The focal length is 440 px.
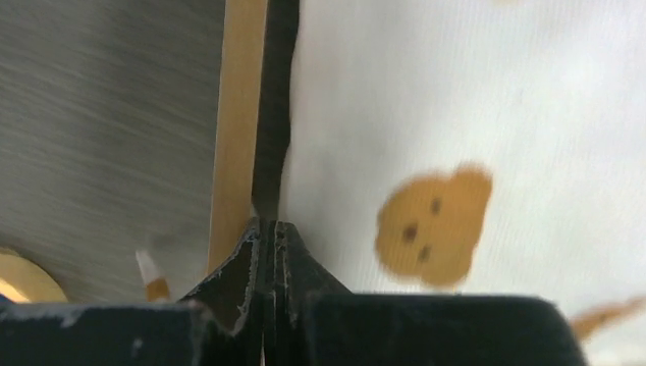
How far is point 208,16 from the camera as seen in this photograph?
26.6cm

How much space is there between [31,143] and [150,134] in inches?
2.87

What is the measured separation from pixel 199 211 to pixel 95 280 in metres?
0.082

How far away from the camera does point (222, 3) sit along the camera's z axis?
26.7cm

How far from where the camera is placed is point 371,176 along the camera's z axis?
19.9 cm

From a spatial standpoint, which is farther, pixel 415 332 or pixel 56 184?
pixel 56 184

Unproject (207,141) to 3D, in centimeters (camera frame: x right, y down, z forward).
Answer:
(-7.5, -2.7, 27.8)

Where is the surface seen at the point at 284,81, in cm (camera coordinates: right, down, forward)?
(-2.6, -6.6, 28.4)

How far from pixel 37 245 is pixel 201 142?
12.4cm

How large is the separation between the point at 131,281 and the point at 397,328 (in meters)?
0.287

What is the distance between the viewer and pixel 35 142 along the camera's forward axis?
0.837 feet

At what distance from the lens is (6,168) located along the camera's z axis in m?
0.254

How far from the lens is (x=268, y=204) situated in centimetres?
29.5

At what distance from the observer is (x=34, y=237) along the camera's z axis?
264 millimetres

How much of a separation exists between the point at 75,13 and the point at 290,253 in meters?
0.233

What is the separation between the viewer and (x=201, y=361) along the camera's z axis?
0.034m

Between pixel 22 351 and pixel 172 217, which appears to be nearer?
pixel 22 351

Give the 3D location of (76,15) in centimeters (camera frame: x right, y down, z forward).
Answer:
(-14.9, -10.1, 24.9)

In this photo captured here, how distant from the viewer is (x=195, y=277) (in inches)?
11.46

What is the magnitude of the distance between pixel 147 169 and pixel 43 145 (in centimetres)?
6.5
